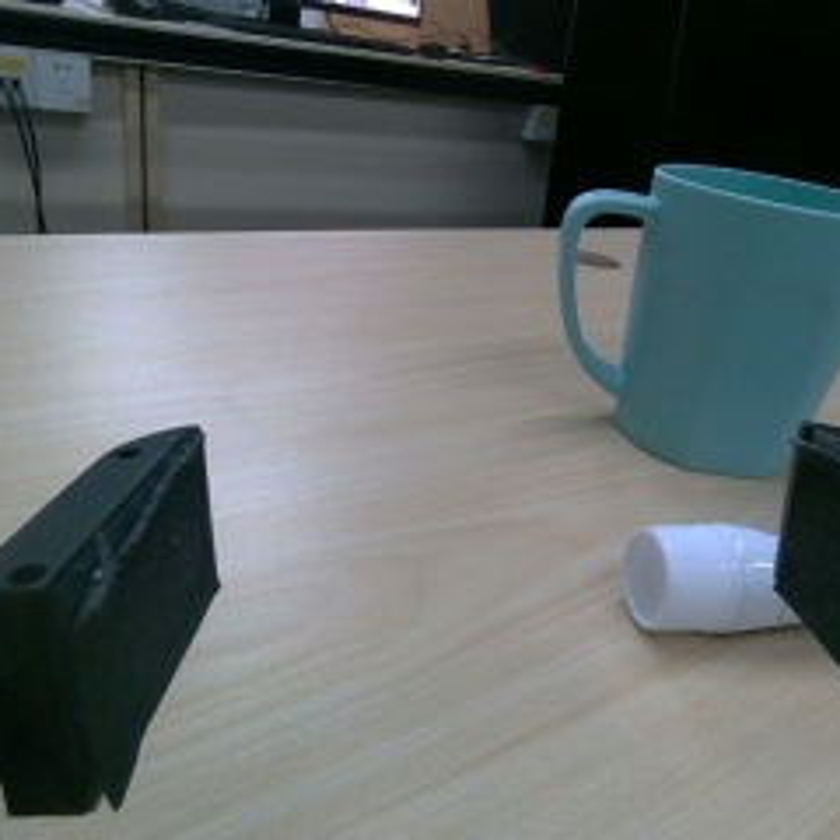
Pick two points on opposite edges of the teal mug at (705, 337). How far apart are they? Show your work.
Actual size ≈ 12.0 cm
Opposite edges: (675, 462), (747, 173)
Size in pixels = √((747 − 675)² + (462 − 173)²) = 298 px
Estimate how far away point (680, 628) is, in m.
0.198
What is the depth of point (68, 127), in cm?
127.7
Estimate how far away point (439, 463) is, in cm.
26.7
